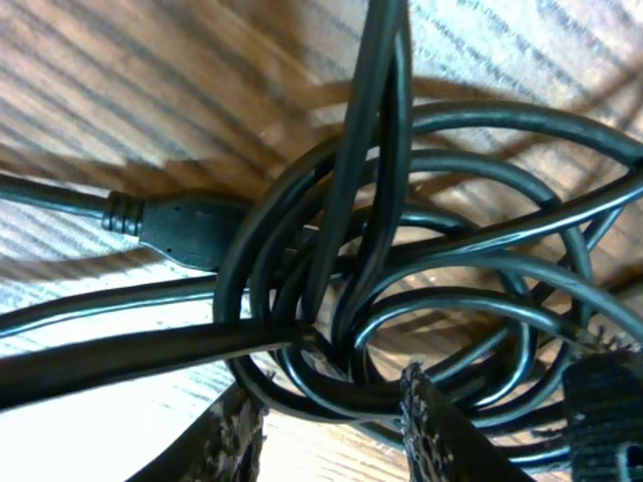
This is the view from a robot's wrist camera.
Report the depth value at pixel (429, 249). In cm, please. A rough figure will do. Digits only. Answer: 9
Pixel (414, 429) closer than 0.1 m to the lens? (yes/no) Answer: yes
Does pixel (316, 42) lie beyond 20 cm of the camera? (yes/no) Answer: no
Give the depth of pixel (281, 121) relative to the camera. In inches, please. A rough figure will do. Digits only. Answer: 4
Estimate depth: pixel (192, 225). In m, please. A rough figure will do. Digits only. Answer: 0.09
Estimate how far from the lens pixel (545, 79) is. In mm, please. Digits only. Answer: 91
